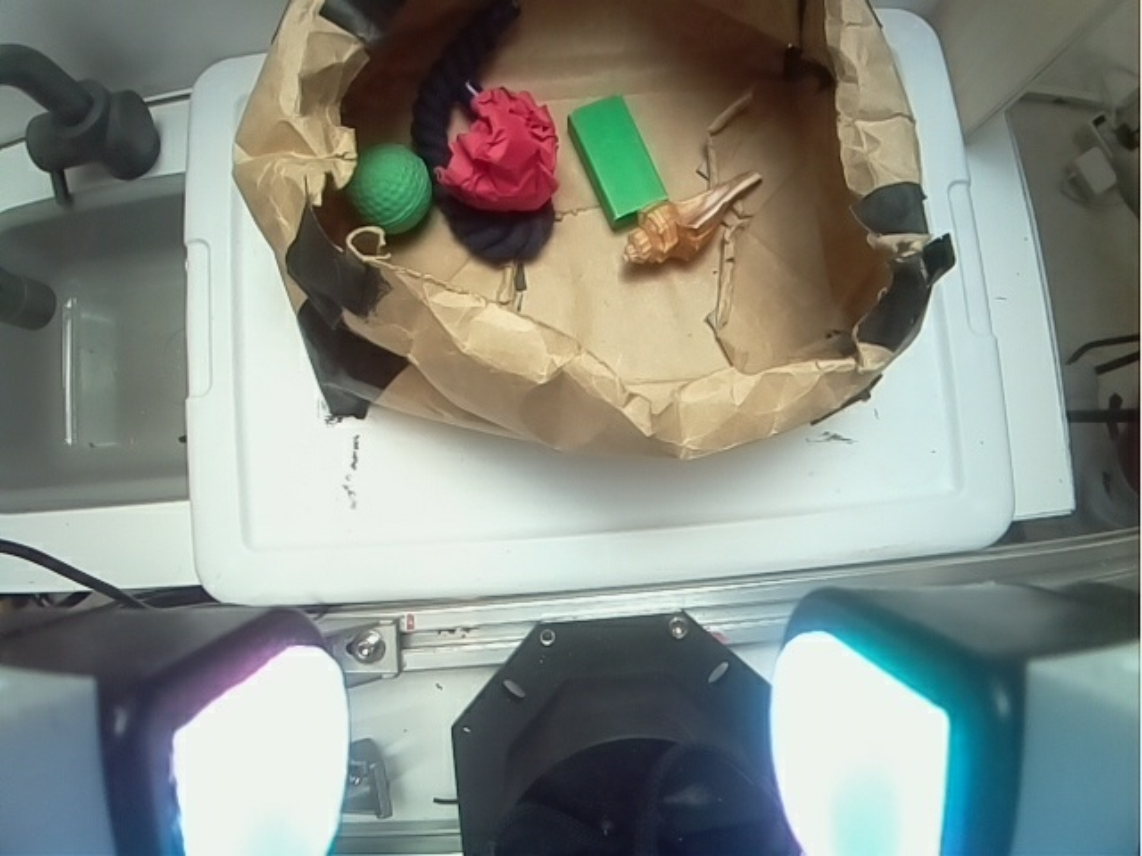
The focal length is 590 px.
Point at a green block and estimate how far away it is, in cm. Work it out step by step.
Pixel: (604, 132)
Endpoints: (588, 172), (645, 146)
Size in the image = √((645 - 588)² + (172 - 146)²) = 63 px
Actual size ≈ 3.1 cm
Depth = focal length · actual size / size in the image = 590 · 3.1 / 63 = 29.0 cm
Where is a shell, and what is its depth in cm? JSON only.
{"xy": [675, 230], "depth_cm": 27.1}
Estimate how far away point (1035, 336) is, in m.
0.28
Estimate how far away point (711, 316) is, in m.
0.29
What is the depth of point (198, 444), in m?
0.30
